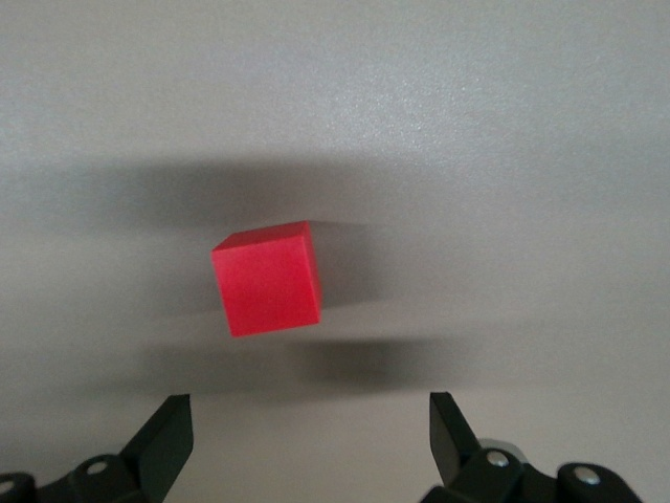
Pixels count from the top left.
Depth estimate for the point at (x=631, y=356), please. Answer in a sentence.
Judging by eye, the point at (x=631, y=356) is 19.4cm from the camera.
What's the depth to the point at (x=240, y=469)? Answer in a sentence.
From where the picture was taken, the point at (x=240, y=469) is about 20.5cm away.
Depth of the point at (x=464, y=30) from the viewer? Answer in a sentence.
The point at (x=464, y=30) appears at a camera distance of 15.8cm.
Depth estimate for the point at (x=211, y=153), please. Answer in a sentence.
The estimated depth of the point at (x=211, y=153) from the camera is 16.7cm.
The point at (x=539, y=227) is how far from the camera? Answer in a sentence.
The estimated depth of the point at (x=539, y=227) from the camera is 17.8cm.
